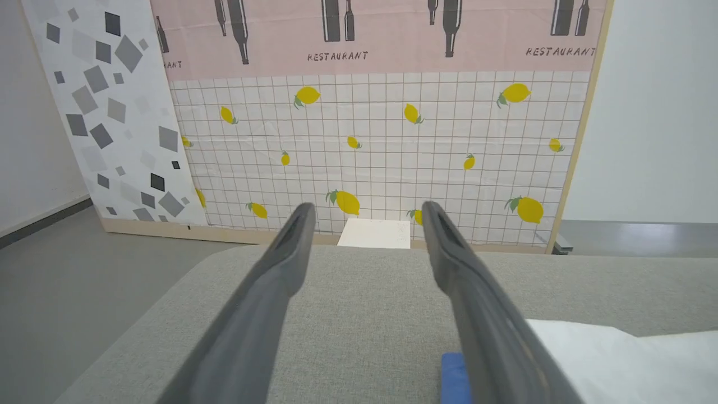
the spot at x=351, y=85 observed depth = 82 centimeters
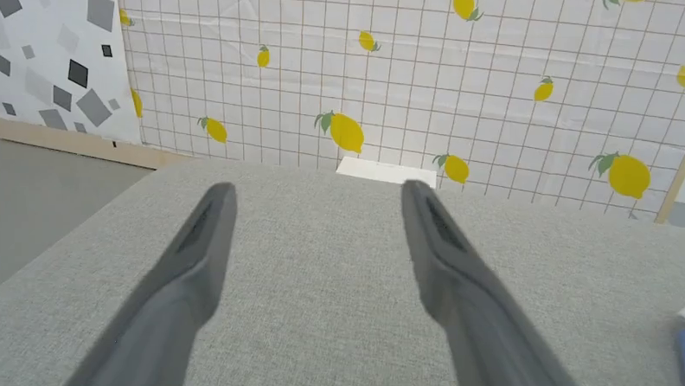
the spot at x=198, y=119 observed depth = 109 centimeters
